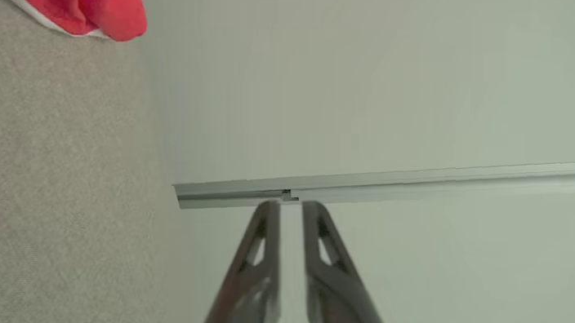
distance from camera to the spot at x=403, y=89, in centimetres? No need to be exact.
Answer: 71 centimetres
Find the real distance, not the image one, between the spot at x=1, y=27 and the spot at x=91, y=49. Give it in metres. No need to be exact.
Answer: 0.09 metres
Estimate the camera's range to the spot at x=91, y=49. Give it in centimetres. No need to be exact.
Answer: 29 centimetres
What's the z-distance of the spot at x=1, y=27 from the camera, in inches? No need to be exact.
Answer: 8 inches
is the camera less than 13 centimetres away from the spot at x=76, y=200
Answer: No
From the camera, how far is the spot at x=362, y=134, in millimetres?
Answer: 752 millimetres
